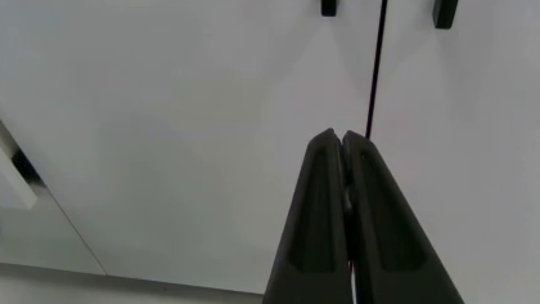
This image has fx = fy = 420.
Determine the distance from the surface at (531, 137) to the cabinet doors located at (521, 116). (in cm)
around 2.7 cm
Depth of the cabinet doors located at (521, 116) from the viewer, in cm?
around 31.8 cm
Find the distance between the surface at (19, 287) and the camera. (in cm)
around 80.3 cm
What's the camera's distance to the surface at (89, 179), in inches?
around 19.8 in
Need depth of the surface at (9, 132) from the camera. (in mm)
around 466 mm
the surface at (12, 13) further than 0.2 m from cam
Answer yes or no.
yes
